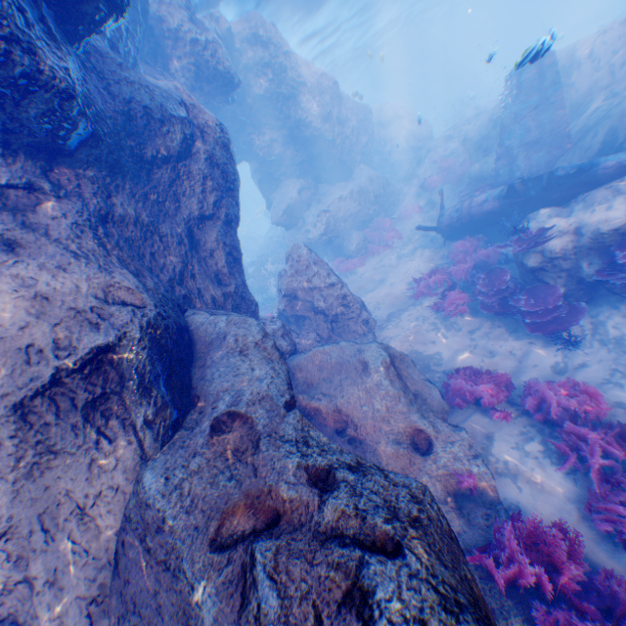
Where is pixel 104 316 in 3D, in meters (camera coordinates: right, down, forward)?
(-2.69, 0.04, 4.04)

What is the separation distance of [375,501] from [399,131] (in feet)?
97.7

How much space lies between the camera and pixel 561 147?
1092 cm

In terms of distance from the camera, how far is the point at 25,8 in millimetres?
3922

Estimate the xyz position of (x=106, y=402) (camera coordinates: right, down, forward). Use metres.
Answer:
(-2.60, 1.13, 3.94)

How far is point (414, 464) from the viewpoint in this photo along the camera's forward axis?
571 centimetres

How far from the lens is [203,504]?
325 cm

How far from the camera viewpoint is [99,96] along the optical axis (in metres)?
5.48

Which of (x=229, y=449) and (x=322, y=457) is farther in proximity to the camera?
(x=229, y=449)

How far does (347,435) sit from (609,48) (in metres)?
16.9

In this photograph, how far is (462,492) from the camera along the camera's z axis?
17.7ft

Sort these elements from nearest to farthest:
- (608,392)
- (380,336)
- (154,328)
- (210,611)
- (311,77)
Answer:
(210,611), (154,328), (608,392), (380,336), (311,77)

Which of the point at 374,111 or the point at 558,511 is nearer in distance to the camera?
the point at 558,511

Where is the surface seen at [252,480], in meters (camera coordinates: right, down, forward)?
(-0.65, 1.82, 3.40)

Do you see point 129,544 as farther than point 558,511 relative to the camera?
No

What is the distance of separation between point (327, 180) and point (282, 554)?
71.7 ft

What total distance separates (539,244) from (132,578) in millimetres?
10222

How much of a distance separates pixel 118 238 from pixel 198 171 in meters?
2.77

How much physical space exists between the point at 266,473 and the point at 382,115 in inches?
1245

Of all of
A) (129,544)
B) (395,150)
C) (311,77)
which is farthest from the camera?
(395,150)

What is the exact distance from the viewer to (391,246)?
17.3m

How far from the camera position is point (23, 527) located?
3.58m

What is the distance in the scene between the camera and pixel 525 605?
3.66 m
